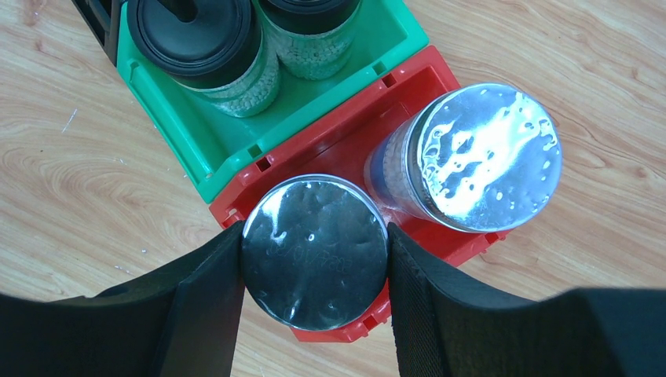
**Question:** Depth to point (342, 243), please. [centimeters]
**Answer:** 12.1

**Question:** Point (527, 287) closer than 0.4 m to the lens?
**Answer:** yes

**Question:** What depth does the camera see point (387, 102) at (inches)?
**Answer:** 9.0

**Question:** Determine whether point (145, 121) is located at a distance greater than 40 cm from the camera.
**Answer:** no

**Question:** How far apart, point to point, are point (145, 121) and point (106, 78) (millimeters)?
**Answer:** 48

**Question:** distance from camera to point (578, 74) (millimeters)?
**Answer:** 280

